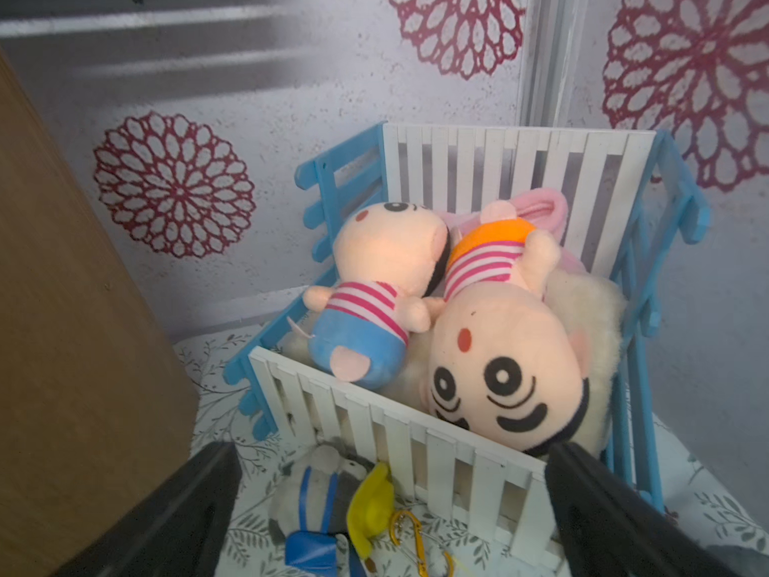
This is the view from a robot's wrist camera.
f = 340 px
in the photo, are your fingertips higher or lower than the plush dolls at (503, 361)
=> lower
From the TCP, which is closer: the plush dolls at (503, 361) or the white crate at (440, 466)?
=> the plush dolls
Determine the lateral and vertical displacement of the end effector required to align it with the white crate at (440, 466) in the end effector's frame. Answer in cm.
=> 3.2cm to the right, then 12.5cm down
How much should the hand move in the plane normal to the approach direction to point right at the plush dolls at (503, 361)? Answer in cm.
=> 6.6cm to the right, then 4.8cm down
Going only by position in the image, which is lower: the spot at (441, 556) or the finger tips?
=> the spot at (441, 556)
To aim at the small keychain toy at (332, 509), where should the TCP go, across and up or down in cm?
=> 4.2cm to the left, then 15.1cm down
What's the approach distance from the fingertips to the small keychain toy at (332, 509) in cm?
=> around 7.7cm
